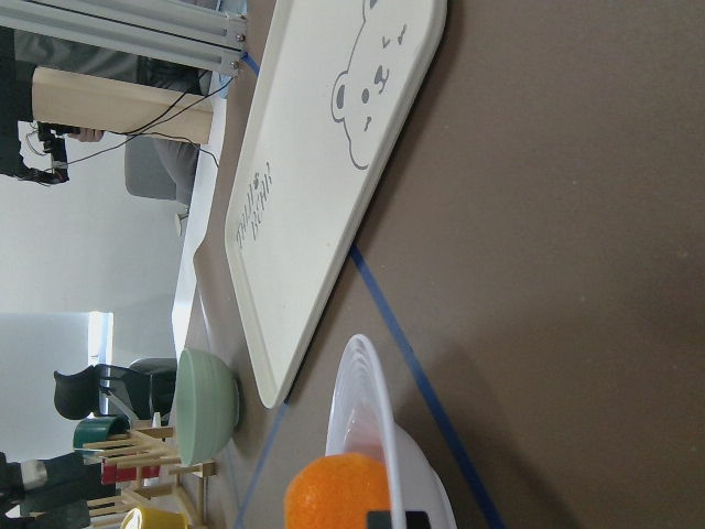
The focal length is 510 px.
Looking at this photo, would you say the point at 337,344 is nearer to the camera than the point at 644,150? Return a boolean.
False
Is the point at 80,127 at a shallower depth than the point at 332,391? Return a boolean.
False
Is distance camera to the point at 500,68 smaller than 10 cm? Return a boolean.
False
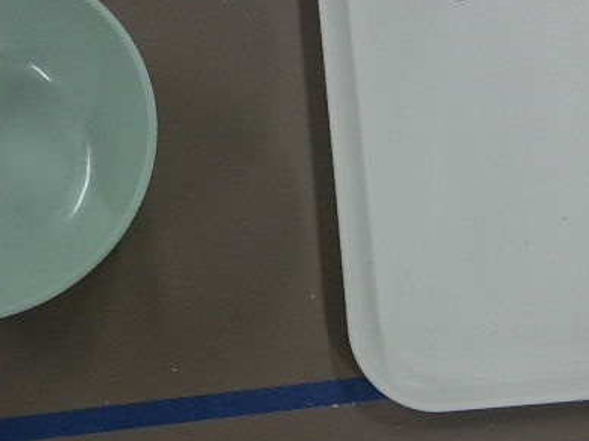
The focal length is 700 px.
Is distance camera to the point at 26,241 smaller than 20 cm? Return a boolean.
False
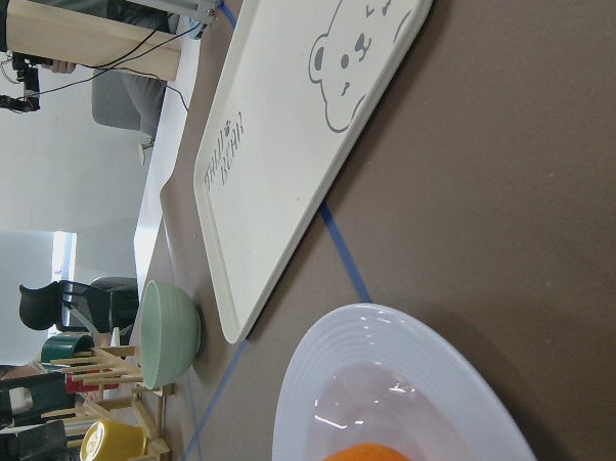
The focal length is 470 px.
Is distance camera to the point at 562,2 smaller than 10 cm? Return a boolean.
False
